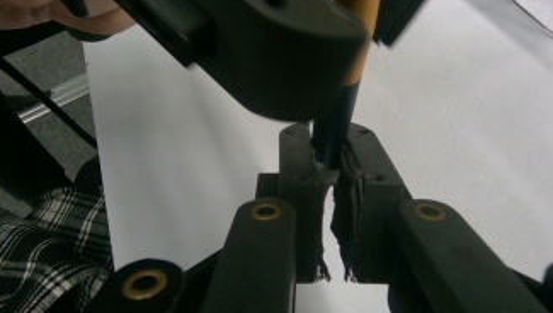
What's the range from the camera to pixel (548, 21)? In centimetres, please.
21.3
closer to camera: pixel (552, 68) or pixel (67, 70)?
pixel (552, 68)
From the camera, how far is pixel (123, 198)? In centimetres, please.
22.4
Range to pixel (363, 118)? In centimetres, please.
21.4
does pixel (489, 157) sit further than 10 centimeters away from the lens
yep
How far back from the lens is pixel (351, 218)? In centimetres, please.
8.2
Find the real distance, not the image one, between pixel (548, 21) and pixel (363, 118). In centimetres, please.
12.9
